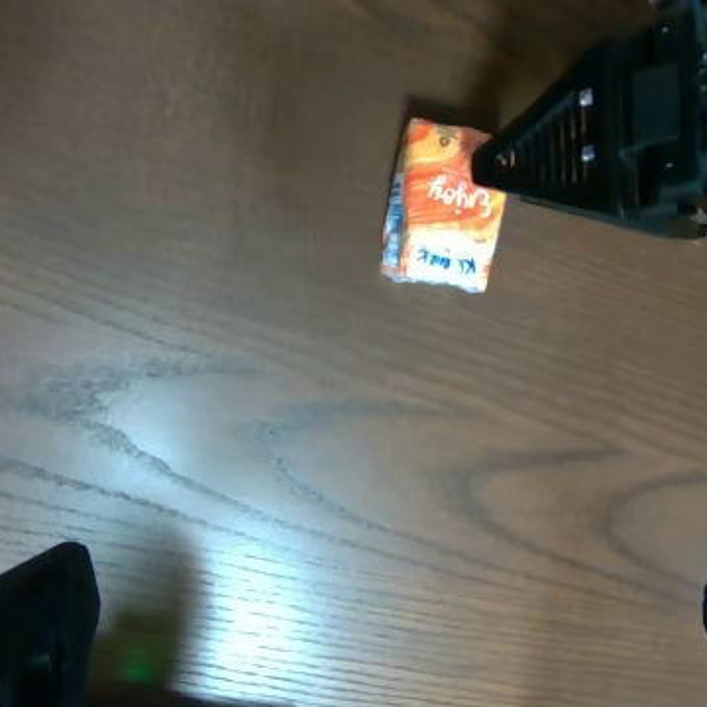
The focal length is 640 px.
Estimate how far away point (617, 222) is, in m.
0.244
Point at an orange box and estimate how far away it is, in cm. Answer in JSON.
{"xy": [444, 215], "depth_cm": 29.7}
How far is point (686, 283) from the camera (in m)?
0.371
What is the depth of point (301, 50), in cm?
30.5
